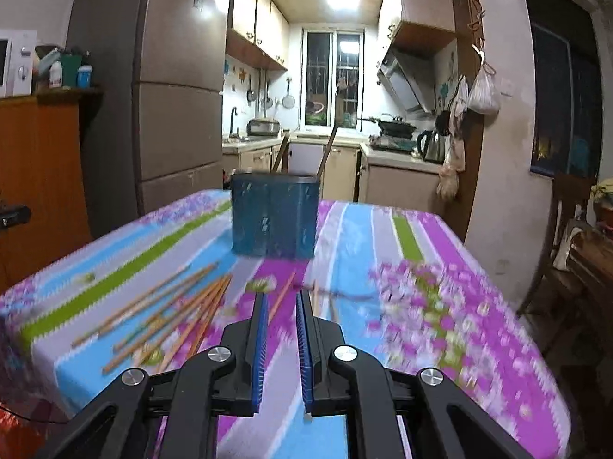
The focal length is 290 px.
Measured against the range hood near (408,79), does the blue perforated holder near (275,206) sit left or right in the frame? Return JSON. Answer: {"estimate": "left"}
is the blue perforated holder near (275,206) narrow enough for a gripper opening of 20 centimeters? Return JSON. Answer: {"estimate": true}
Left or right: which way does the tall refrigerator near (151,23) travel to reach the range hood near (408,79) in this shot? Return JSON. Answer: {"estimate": "right"}
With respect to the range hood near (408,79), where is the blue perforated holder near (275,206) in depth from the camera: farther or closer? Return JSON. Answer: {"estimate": "closer"}
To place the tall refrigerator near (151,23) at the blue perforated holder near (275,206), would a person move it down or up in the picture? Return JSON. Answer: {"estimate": "down"}
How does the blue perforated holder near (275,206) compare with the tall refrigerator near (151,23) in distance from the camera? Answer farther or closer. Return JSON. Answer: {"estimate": "closer"}
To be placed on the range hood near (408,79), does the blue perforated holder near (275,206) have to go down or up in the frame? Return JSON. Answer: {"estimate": "up"}
